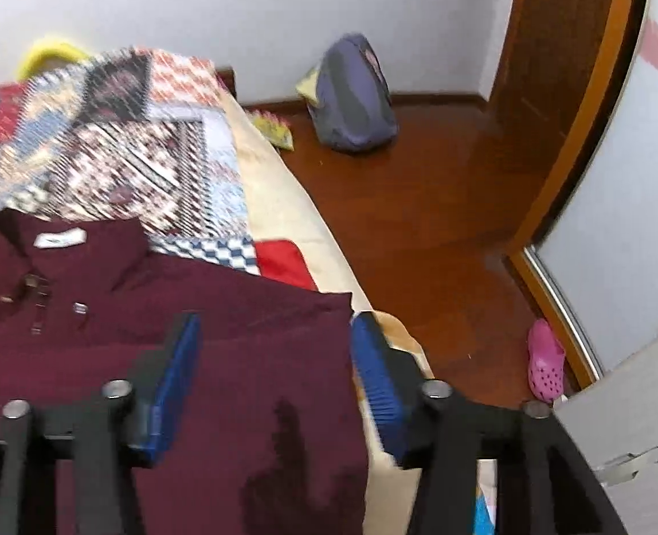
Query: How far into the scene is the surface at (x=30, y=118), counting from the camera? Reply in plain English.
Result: It's roughly 44.3 centimeters from the lens.
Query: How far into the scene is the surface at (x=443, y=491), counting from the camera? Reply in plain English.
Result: It's roughly 5.4 centimeters from the lens.
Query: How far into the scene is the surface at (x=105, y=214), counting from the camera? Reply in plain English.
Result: It's roughly 37.6 centimeters from the lens.
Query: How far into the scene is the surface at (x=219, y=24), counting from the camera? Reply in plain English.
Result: It's roughly 105.8 centimeters from the lens.
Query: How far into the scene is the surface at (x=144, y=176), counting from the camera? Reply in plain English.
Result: It's roughly 42.6 centimeters from the lens.
